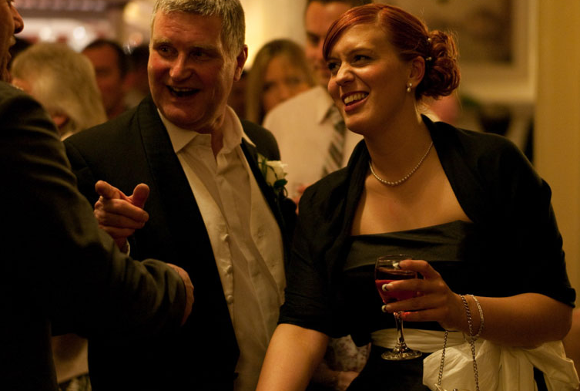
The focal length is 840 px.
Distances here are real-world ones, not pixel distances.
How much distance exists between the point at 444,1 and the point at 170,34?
277 inches

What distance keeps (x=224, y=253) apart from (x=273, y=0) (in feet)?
29.8

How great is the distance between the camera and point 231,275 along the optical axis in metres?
2.21

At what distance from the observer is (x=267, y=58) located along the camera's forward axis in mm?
4433

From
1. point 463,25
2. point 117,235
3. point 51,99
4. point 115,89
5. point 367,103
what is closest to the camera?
point 117,235

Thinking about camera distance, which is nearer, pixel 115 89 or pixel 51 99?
pixel 51 99

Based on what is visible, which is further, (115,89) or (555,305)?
(115,89)

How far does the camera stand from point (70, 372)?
3.15m

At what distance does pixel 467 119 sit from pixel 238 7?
9173 mm

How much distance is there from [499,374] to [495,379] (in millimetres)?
22

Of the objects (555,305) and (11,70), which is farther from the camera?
(11,70)

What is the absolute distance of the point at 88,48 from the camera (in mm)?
4493

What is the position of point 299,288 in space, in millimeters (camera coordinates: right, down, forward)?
(24, 242, 2216)

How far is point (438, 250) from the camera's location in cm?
211

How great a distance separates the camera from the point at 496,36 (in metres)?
11.2

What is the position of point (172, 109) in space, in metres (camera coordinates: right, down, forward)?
(-0.30, -0.22, 2.19)

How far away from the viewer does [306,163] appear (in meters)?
3.23

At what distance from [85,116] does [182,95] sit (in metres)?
1.29

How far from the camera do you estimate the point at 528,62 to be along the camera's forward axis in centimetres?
1128

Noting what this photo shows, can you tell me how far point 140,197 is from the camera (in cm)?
182

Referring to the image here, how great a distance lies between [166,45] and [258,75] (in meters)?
2.29

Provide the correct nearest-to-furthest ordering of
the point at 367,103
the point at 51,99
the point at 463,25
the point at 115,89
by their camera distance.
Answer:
the point at 367,103, the point at 51,99, the point at 115,89, the point at 463,25

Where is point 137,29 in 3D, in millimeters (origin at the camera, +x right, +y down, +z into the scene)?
(-1629, -1770, 9023)
